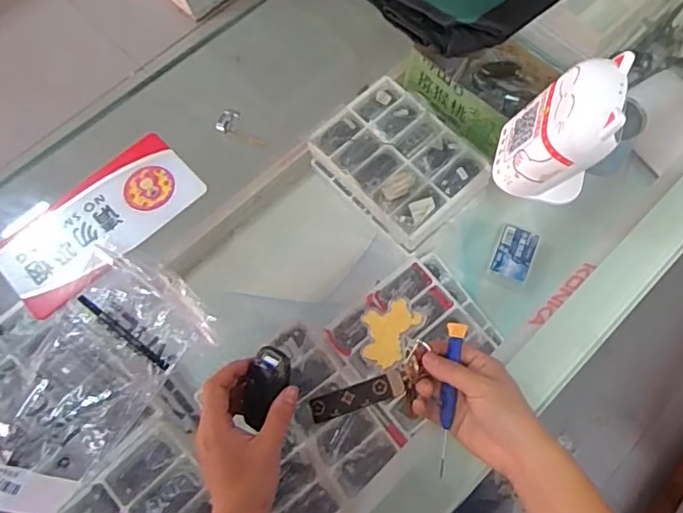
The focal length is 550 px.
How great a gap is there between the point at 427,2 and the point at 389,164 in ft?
0.965

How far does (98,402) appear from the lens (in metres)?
0.489

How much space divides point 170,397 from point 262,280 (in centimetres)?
23.8

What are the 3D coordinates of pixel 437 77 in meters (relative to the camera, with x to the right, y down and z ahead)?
(0.151, -0.277, 0.839)

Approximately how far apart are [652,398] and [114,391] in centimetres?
123.8

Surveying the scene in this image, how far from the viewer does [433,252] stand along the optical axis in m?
0.839

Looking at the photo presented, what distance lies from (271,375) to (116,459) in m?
0.309

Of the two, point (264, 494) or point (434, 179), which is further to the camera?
point (434, 179)

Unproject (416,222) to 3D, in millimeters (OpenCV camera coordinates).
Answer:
(114, -51, 807)

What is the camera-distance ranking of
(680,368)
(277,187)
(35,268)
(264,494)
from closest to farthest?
(264,494) → (35,268) → (277,187) → (680,368)

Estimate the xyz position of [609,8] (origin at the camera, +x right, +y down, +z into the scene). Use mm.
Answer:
(394, -362, 763)

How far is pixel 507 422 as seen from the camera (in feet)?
1.353

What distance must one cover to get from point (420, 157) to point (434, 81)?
0.123 metres

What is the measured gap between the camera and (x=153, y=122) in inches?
42.20

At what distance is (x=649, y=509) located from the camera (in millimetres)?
1140

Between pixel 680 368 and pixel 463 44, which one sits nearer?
pixel 463 44

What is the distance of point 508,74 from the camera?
2.849 ft

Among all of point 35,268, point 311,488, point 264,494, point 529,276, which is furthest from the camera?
point 529,276

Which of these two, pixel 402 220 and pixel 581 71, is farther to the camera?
pixel 402 220

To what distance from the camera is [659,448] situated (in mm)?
1203

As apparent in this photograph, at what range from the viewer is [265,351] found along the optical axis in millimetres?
468

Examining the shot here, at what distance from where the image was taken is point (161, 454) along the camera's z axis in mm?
657

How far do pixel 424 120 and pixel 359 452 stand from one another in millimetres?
498
